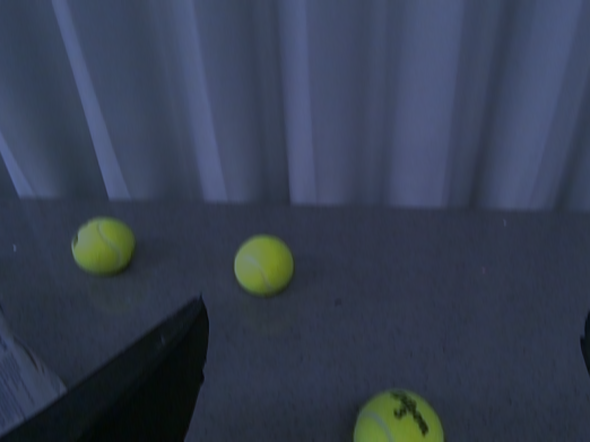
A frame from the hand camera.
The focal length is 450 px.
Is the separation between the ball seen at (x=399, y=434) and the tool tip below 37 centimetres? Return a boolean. true
